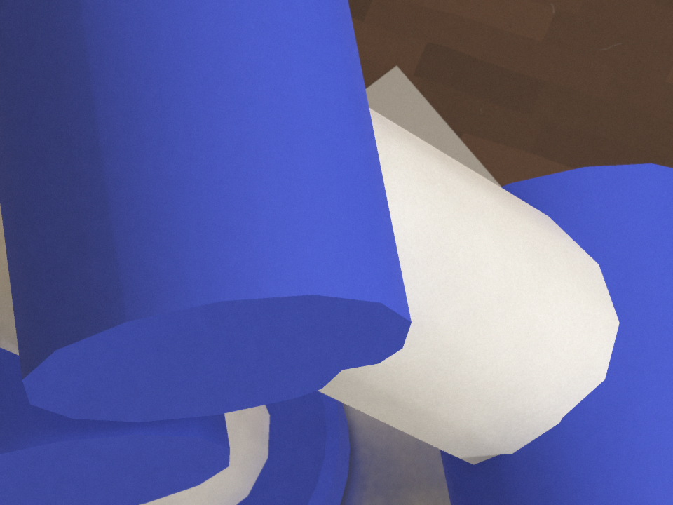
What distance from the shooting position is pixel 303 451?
0.657 m

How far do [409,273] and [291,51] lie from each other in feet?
0.198

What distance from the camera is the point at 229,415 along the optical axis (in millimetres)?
594

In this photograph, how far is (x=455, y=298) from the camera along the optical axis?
44.0cm

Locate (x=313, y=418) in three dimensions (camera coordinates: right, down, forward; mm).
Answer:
(-8, 59, 660)

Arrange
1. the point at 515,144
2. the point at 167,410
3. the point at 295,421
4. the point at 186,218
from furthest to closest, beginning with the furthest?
1. the point at 515,144
2. the point at 295,421
3. the point at 167,410
4. the point at 186,218

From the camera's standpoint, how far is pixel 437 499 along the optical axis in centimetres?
68.0

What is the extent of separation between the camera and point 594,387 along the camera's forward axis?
18.47 inches

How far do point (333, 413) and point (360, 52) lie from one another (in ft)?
0.514

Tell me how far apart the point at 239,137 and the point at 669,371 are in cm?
14.2

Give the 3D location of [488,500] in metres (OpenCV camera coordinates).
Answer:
(0.039, 0.064, 0.480)

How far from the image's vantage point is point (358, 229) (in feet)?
1.316

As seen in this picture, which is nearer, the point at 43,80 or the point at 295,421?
the point at 43,80

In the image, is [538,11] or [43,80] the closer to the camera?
[43,80]

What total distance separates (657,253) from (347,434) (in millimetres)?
225

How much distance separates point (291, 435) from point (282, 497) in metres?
0.022

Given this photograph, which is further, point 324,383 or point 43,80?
point 324,383

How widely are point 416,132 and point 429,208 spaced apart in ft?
0.954

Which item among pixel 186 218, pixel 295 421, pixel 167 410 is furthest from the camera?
pixel 295 421

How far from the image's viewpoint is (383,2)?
74.4 centimetres

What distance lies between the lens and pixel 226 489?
63.2 centimetres

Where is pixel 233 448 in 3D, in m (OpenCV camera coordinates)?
(-0.034, 0.064, 0.613)

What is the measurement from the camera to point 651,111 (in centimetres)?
71.4
